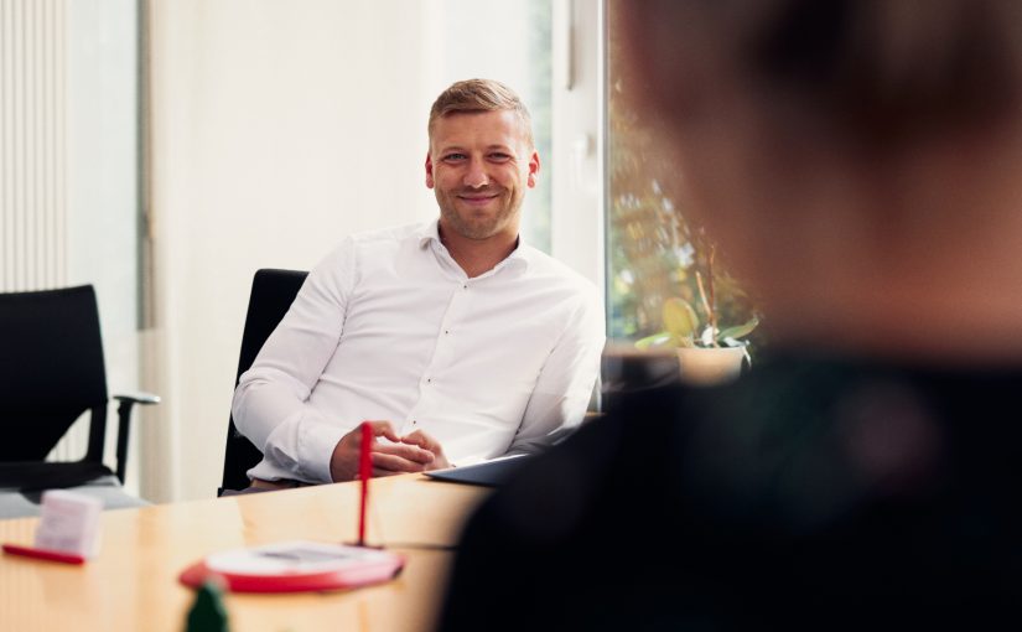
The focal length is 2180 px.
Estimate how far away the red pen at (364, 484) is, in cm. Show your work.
Edge pixels: (366, 421), (363, 547)
Actual size across the line of sight ~ 11.1 cm
Size in the image = sqrt((366 - 363)**2 + (547 - 421)**2) = 126 px
Depth = focal length * actual size / size in the image = 2180 * 11.1 / 126 = 192.0 cm
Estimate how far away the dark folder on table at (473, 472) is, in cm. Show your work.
Edge pixels: (427, 476), (529, 455)
Actual size across the line of sight ~ 12.2 cm
Size in the image = sqrt((529 - 427)**2 + (476 - 455)**2) = 104 px
Depth = focal length * actual size / size in the image = 2180 * 12.2 / 104 = 255.7 cm
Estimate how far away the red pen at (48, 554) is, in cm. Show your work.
Edge pixels: (0, 547), (85, 561)
Actual size across the line of sight ~ 8.1 cm
Size in the image = sqrt((85 - 0)**2 + (561 - 547)**2) = 86 px
Depth = focal length * actual size / size in the image = 2180 * 8.1 / 86 = 205.3 cm
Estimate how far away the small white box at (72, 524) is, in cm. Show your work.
Edge pixels: (38, 522), (98, 535)
Actual size across the line of sight ~ 5.8 cm
Size in the image = sqrt((98 - 38)**2 + (535 - 522)**2) = 61 px
Depth = focal length * actual size / size in the image = 2180 * 5.8 / 61 = 207.3 cm
